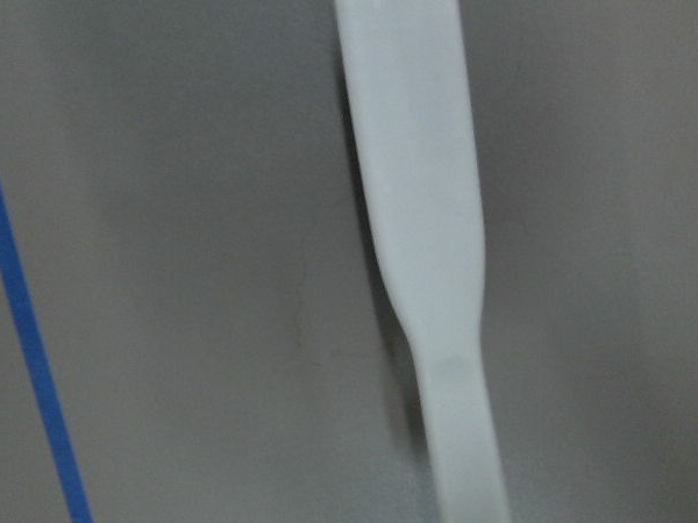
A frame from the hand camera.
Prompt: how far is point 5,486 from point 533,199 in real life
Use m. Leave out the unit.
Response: 0.282

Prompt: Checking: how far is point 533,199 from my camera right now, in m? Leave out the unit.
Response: 0.235

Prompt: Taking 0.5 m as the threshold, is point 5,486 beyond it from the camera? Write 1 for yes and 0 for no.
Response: 0

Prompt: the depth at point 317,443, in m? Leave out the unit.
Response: 0.255

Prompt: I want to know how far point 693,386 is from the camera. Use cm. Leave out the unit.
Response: 24.7

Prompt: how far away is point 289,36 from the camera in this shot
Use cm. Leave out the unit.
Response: 22.5

